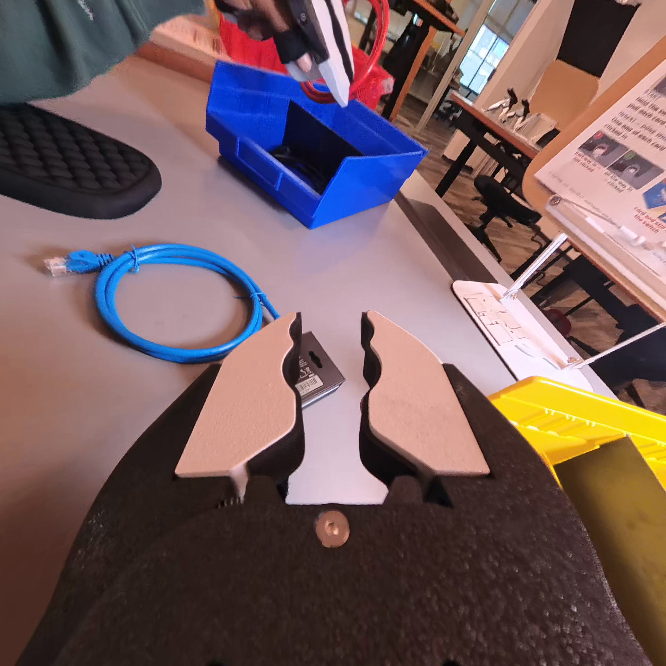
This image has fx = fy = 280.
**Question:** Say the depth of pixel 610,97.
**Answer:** Close to 31.3 centimetres.

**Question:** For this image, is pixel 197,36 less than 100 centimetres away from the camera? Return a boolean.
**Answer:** true

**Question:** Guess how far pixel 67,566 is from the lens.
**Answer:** The depth is 4.9 centimetres.

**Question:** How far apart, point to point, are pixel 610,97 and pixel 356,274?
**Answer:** That's roughly 34.1 centimetres.

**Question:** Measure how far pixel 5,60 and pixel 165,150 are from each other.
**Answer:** My estimate is 14.7 centimetres.

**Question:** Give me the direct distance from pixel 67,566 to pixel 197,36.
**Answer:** It comes to 93.2 centimetres.

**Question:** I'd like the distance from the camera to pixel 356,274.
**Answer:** Close to 36.4 centimetres.

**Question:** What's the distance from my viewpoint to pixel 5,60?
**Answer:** Looks like 22.3 centimetres.

